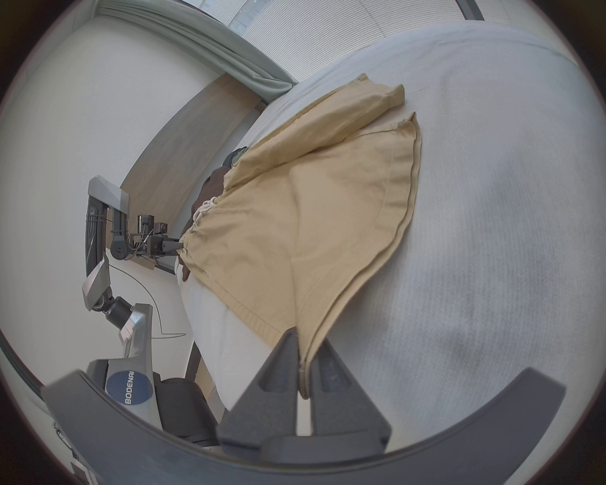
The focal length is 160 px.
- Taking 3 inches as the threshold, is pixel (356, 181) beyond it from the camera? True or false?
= True
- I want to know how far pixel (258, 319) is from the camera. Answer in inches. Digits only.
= 5.9
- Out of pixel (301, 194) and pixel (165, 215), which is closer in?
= pixel (301, 194)
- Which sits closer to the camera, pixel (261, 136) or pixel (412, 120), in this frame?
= pixel (412, 120)
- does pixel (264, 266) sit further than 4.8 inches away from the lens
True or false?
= True
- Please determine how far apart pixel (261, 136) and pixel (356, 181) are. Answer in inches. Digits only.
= 22.8
